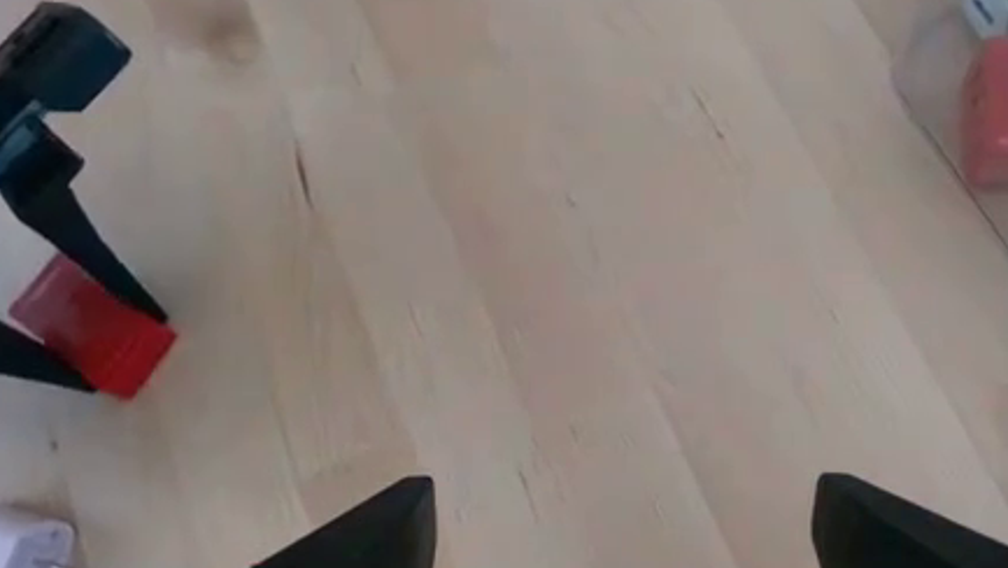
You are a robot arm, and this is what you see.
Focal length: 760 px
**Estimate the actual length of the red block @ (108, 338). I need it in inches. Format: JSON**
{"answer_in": 2}

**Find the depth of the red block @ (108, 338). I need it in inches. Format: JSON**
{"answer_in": 12}

